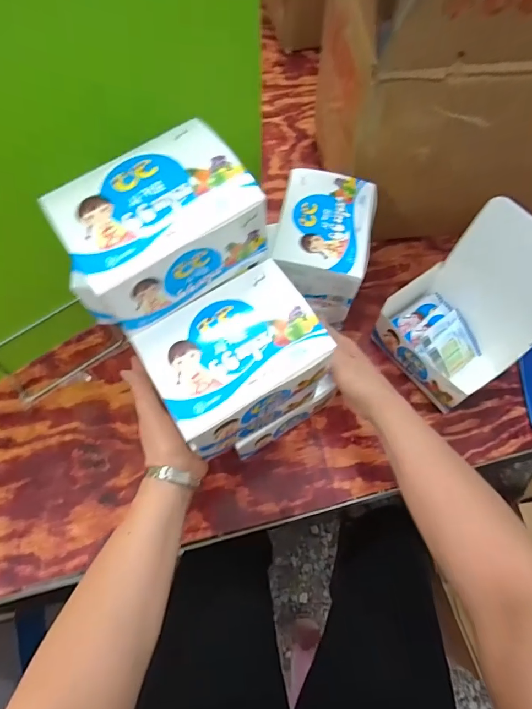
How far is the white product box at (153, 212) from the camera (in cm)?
34.8
